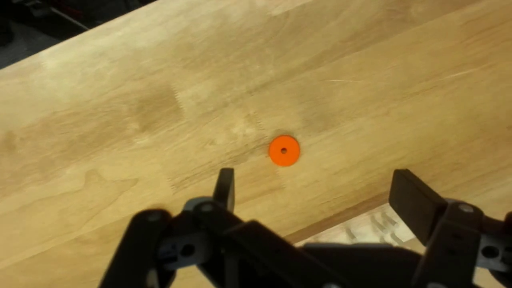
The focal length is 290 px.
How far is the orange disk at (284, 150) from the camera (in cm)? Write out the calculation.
Physical span ~ 3.8 cm
Edge pixels: (284, 135), (284, 166)
Span in pixels = 166 - 135 = 31 px
Distance = focal length * physical span / span in pixels = 290 * 3.8 / 31 = 35.5 cm
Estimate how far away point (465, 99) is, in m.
0.359
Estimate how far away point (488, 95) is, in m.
0.358
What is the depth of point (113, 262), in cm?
8.6
